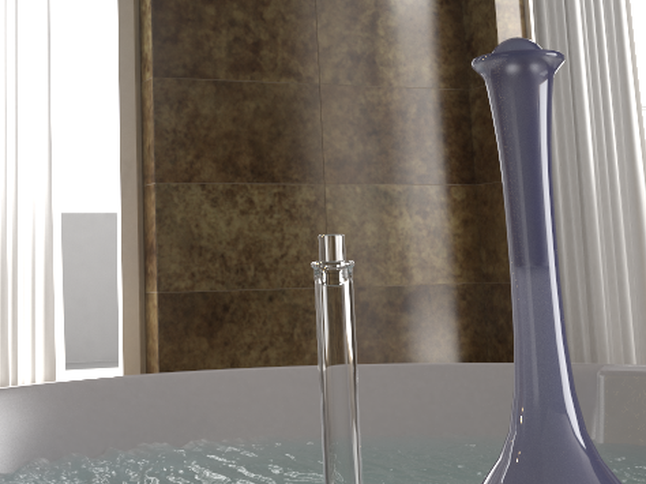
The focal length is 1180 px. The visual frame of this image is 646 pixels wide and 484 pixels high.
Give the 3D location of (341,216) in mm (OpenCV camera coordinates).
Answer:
(62, -95, 4228)

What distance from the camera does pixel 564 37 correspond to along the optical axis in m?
3.95

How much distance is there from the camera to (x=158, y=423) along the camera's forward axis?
239 centimetres

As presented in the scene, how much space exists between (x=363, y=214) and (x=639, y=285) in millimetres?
1002

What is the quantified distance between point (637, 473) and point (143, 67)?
2447 mm

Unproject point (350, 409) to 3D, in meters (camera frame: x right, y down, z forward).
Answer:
(0.02, 0.11, 0.79)

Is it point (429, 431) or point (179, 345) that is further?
point (179, 345)

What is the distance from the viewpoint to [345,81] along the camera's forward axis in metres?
4.26

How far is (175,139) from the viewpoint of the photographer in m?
3.94

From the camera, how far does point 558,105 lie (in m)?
3.99

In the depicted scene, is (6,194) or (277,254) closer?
(6,194)

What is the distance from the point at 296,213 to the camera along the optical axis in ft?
13.6

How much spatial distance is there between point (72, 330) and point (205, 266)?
8.57 feet

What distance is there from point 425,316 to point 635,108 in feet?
3.62

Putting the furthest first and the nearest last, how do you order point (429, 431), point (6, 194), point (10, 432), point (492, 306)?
point (492, 306), point (6, 194), point (429, 431), point (10, 432)

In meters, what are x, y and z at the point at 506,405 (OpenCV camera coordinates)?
(0.36, 0.32, 2.53)

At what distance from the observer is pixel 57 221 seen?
12.2 feet

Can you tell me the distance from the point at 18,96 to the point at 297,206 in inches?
41.5

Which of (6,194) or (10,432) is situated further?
(6,194)

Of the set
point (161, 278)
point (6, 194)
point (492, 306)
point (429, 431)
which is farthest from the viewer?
point (492, 306)

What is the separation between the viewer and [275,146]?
162 inches

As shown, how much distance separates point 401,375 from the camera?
2.60m

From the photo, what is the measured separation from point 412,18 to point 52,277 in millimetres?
1685
